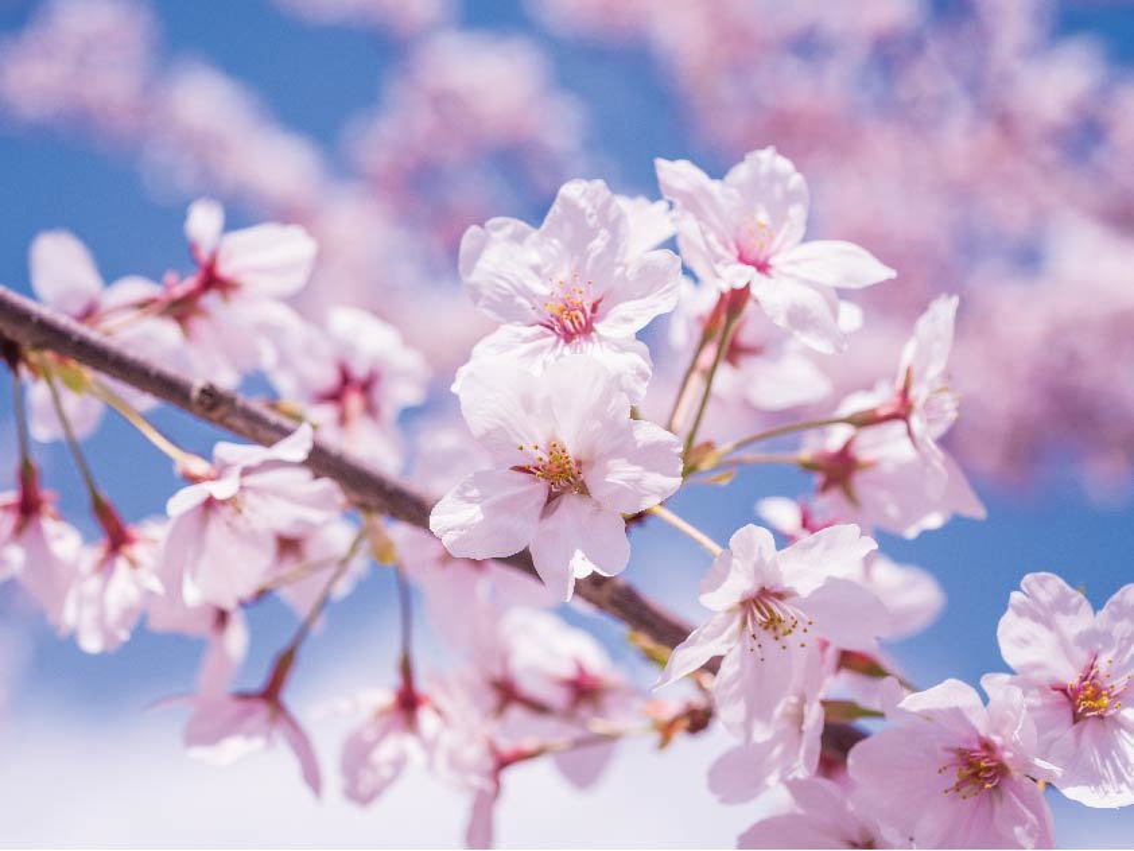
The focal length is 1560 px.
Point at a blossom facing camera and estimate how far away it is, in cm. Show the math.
Pixel: (554, 469)
Edge pixels: (484, 558), (621, 388)
Apparent size = √((621 - 484)² + (558 - 388)²) = 218 px
Real size ≈ 2.8 cm
Distance = focal length × real size / apparent size = 1560 × 2.8 / 218 = 20.0 cm
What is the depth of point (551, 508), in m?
0.208
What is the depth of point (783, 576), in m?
0.212
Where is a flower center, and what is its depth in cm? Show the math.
Pixel: (555, 467)
Edge pixels: (520, 447), (586, 486)
Apparent size = √((586 - 520)² + (486 - 447)²) = 77 px
Real size ≈ 1.0 cm
Distance = focal length × real size / apparent size = 1560 × 1.0 / 77 = 20.3 cm
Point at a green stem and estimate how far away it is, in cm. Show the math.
Pixel: (713, 375)
Edge pixels: (686, 457), (734, 313)
Apparent size = √((734 - 686)² + (457 - 313)²) = 152 px
Real size ≈ 2.3 cm
Distance = focal length × real size / apparent size = 1560 × 2.3 / 152 = 23.6 cm
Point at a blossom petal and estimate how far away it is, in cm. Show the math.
Pixel: (832, 264)
Edge pixels: (775, 259), (896, 272)
Apparent size = √((896 - 775)² + (272 - 259)²) = 122 px
Real size ≈ 1.8 cm
Distance = focal length × real size / apparent size = 1560 × 1.8 / 122 = 23.0 cm
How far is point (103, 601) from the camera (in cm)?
27.2
